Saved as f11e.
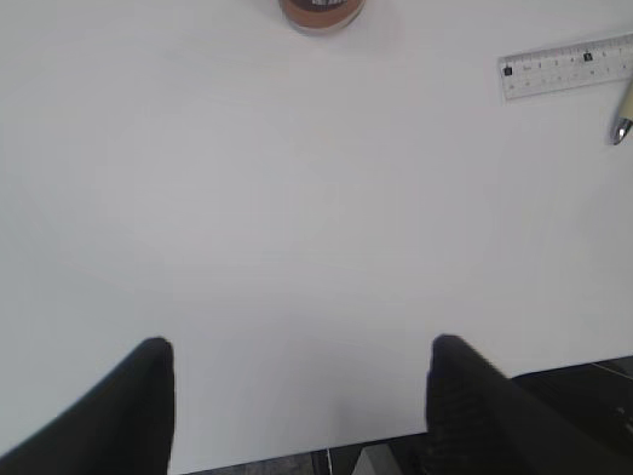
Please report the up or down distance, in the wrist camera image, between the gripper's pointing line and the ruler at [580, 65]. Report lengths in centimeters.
up 2.8
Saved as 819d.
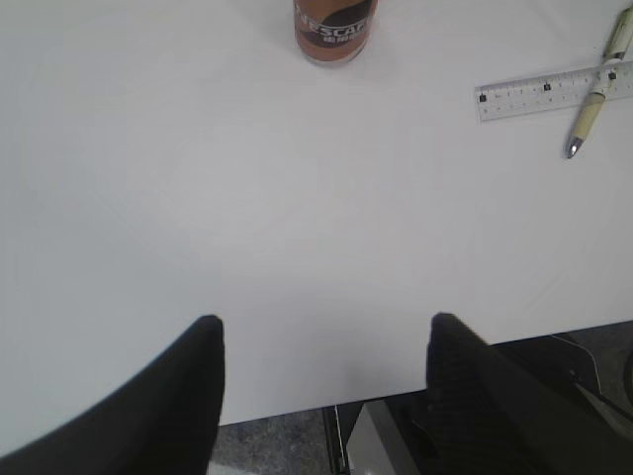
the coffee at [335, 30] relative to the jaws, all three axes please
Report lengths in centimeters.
right 0.8, up 7.5, forward 24.8
